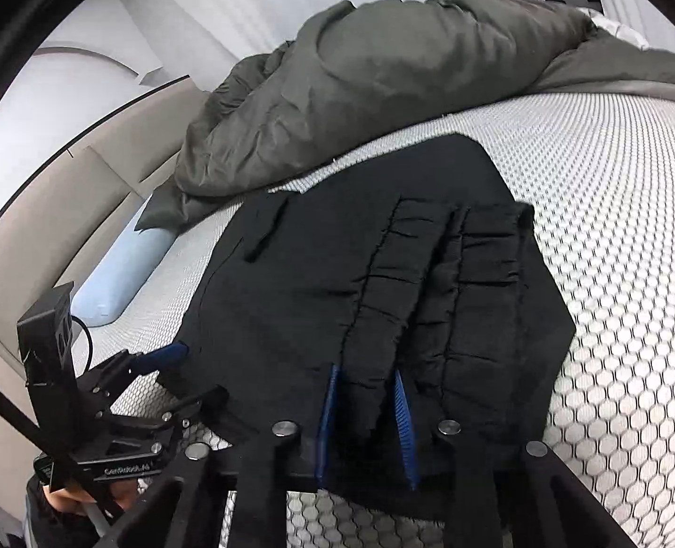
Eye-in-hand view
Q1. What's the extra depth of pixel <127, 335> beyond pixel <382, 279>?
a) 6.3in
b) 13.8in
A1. b

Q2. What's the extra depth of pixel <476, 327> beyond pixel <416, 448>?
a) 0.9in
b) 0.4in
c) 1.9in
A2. c

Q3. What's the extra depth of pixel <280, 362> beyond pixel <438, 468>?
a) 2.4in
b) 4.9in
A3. b

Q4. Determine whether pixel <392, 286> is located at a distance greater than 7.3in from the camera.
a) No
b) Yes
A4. a

